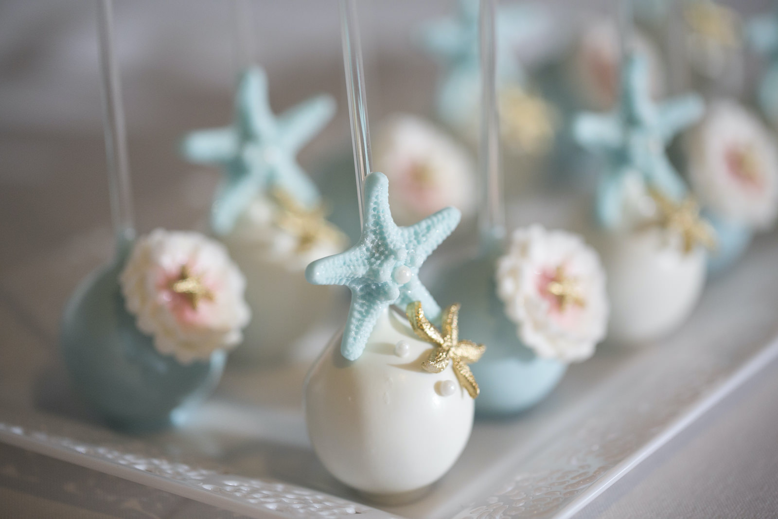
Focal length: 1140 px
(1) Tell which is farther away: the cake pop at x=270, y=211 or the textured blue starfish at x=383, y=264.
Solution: cake pop
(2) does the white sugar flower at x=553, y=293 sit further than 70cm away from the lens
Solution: no
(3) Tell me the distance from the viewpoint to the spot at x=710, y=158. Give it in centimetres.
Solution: 35.0
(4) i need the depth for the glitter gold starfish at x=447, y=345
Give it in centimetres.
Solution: 24.7
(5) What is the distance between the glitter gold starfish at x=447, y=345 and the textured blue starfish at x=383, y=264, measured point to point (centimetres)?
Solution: 2.3
